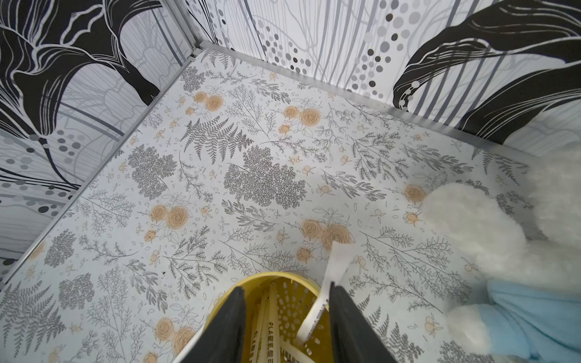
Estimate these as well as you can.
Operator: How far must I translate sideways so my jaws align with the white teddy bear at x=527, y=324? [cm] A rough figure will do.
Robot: The left/right displacement of the white teddy bear at x=527, y=324 relative to the tool tip is 25 cm right.
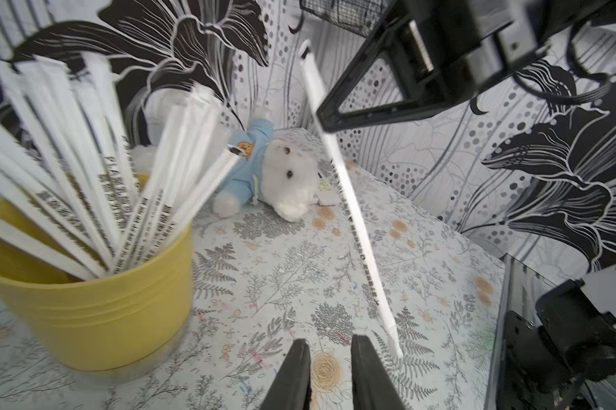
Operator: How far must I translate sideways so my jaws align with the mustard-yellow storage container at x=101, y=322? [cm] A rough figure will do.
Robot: The left/right displacement of the mustard-yellow storage container at x=101, y=322 relative to the tool tip is 15 cm left.
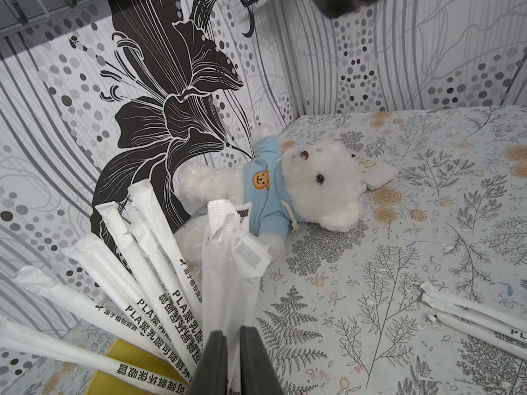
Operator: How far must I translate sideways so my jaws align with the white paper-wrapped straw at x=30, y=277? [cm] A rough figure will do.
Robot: The left/right displacement of the white paper-wrapped straw at x=30, y=277 relative to the tool tip is 13 cm left.
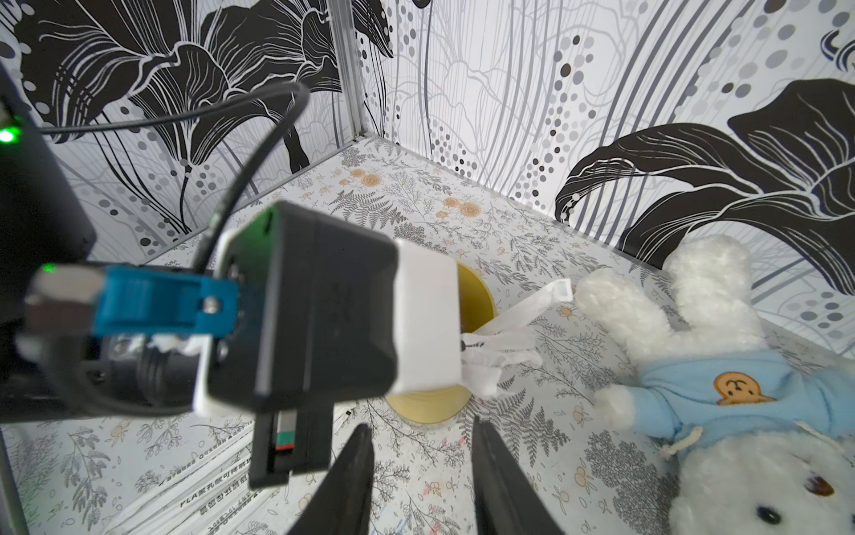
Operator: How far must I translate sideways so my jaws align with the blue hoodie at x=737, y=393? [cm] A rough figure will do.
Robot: The left/right displacement of the blue hoodie at x=737, y=393 relative to the tool tip is 29 cm right.
